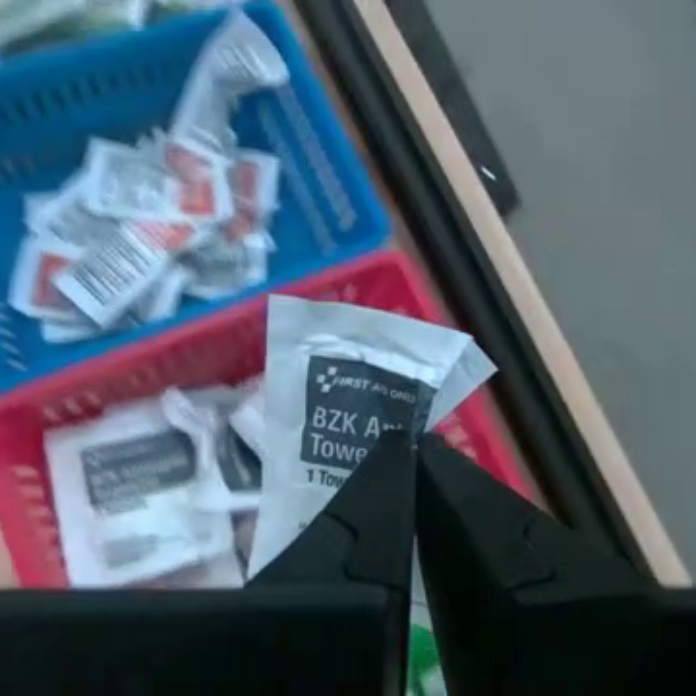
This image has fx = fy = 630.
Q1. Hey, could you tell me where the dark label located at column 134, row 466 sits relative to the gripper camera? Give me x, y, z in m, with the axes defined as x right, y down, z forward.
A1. -0.074, 0.039, 0.209

